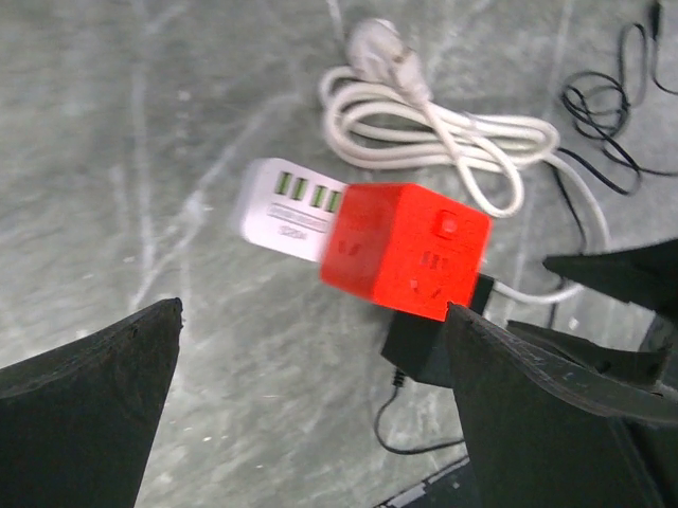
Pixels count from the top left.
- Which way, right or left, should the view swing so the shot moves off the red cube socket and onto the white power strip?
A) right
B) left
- B
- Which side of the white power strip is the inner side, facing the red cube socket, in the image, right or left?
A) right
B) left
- A
